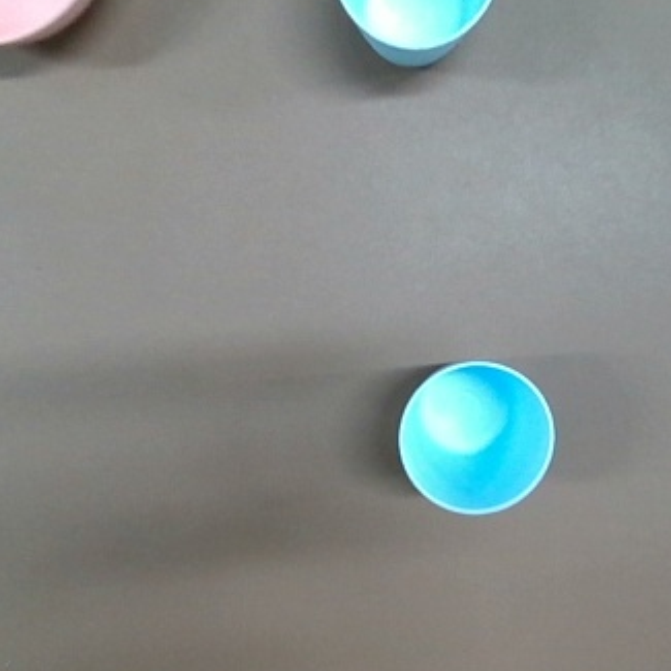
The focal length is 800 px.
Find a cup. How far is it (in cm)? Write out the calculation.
Location: (477, 424)
Opposite edges: (476, 362), (476, 513)
Span in pixels = 513 − 362 = 151 px
Physical span ≈ 8.2 cm
Depth = focal length × physical span / span in pixels = 800 × 8.2 / 151 = 43.4 cm
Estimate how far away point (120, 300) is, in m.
0.46
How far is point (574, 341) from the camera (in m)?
0.46
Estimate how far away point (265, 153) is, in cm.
43.7
